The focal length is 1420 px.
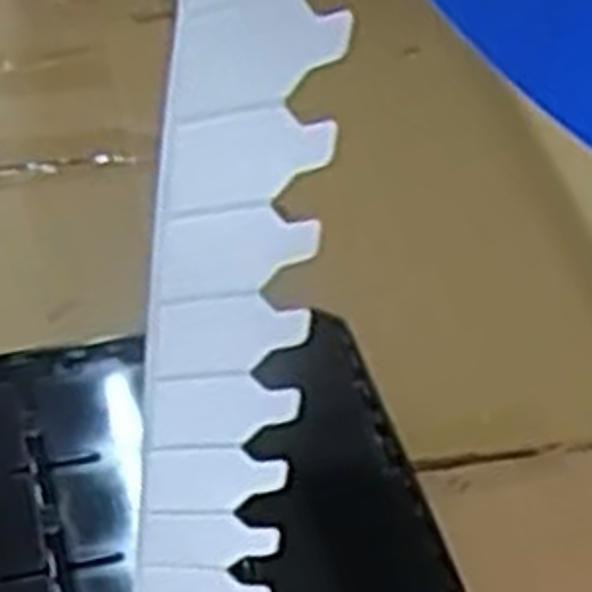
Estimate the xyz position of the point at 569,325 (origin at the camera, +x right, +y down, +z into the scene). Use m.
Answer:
(0.202, 0.022, 1.057)

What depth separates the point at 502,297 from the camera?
3.470ft

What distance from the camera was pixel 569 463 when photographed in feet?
3.20

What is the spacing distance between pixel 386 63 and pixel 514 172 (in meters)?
0.13

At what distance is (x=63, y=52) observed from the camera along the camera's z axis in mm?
1332

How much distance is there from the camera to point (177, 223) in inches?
9.34

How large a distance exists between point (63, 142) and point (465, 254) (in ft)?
1.29

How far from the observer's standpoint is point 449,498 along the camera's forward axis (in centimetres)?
95.1

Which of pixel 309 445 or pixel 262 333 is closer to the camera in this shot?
pixel 262 333

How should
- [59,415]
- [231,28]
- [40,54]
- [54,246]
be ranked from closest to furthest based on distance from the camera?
[231,28] < [59,415] < [54,246] < [40,54]

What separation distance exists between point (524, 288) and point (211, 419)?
0.80m

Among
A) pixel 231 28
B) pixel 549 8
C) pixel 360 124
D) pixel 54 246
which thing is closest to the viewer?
pixel 549 8

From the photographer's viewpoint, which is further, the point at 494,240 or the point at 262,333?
the point at 494,240

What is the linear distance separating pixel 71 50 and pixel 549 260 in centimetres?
52.3

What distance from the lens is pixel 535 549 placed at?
92.0 cm

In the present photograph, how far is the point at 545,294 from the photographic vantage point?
1.05 m

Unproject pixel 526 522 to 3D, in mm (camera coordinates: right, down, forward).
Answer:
(153, 150, 938)

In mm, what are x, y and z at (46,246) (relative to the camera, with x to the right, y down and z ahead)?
(-201, -39, 1153)

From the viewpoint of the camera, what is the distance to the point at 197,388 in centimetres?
26.9

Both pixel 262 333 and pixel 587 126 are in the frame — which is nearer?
pixel 587 126

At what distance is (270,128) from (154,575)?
122 millimetres

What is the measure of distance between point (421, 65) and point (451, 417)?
0.942 feet

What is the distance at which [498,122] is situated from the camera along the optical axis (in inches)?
39.07
